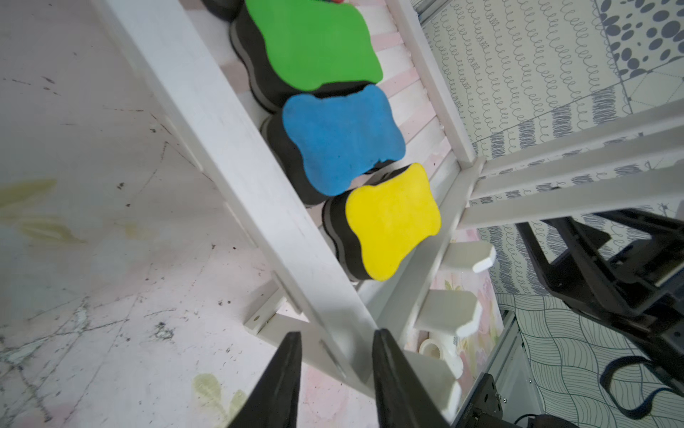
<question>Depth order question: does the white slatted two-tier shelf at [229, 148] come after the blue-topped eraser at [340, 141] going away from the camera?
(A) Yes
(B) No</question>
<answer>(B) No</answer>
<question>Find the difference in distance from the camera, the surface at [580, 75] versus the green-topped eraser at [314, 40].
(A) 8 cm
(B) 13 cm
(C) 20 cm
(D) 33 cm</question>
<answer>(D) 33 cm</answer>
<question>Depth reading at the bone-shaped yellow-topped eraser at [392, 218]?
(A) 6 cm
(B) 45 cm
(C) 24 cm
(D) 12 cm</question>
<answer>(D) 12 cm</answer>
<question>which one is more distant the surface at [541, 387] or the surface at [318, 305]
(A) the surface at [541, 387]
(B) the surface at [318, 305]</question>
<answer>(A) the surface at [541, 387]</answer>
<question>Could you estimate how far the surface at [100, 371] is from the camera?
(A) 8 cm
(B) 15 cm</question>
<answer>(B) 15 cm</answer>
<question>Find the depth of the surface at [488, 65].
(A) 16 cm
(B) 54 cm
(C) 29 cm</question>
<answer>(B) 54 cm</answer>
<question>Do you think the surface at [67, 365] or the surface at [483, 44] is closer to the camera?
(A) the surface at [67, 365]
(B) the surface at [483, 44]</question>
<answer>(A) the surface at [67, 365]</answer>
